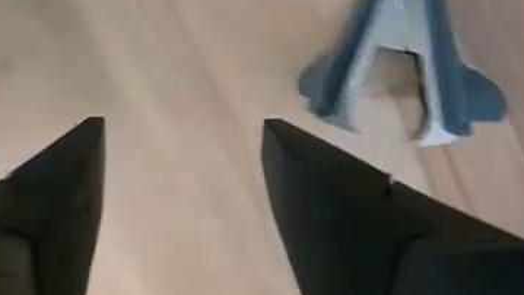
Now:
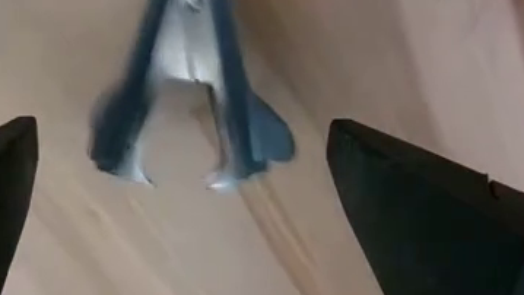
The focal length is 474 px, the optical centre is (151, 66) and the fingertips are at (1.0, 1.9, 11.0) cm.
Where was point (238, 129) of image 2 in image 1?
[445, 94]
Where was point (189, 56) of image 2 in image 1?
[401, 30]
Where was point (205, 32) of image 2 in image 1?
[417, 10]
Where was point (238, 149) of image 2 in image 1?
[445, 111]
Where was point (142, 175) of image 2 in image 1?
[349, 125]
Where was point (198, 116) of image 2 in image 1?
[403, 79]
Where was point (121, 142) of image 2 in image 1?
[334, 98]
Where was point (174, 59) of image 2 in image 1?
[387, 32]
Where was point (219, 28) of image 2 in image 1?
[431, 7]
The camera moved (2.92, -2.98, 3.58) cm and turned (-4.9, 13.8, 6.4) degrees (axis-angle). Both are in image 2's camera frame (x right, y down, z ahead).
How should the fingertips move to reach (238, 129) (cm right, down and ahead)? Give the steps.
In image 1: (445, 94)
Lens distortion: small
Without the rotation = (445, 94) rotated by (4.9, -13.8, -6.4) degrees = (304, 29)
Parallax in y = 29 - 129 = -100 px
Pixels from centre = 29 - 66 = -37 px
Depth = (focal length * move down - pixels from centre * move ahead) / parallax = (474 * (-2.98) - (-37) * 3.58) / (-100) = (-1412.52 - (-132.46)) / (-100) = -1280.06 / (-100) = 12.8 cm
Right of the camera = (x - centre x) * depth / focal length = (238 - 151) * 12.8 / 474 = 2.3 cm
Down from the camera = (y - centre y) * depth / focal length = (129 - 66) * 12.8 / 474 = 1.7 cm
From the fingertips = (right, down, depth) - fingertips = (2.3, 1.7, 12.8) - (1.0, 1.9, 11.0) = (1.3, -0.2, 1.8) cm
Would the fingertips close on that exact spot? no
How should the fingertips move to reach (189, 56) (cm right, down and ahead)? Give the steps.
In image 1: (401, 30)
Lens distortion: small
Without the rotation = (401, 30) rotated by (4.9, -13.8, -6.4) degrees = (264, -26)
Parallax in y = -26 - 56 = -82 px
Pixels from centre = -26 - 66 = -92 px
Depth = (focal length * move down - pixels from centre * move ahead) / parallax = (474 * (-2.98) - (-92) * 3.58) / (-82) = (-1412.52 - (-329.36)) / (-82) = -1083.16 / (-82) = 13.2 cm
Right of the camera = (x - centre x) * depth / focal length = (189 - 151) * 13.2 / 474 = 1.1 cm
Down from the camera = (y - centre y) * depth / focal length = (56 - 66) * 13.2 / 474 = -0.3 cm
From the fingertips = (right, down, depth) - fingertips = (1.1, -0.3, 13.2) - (1.0, 1.9, 11.0) = (0.1, -2.2, 2.2) cm
Would the fingertips close on that exact spot? no
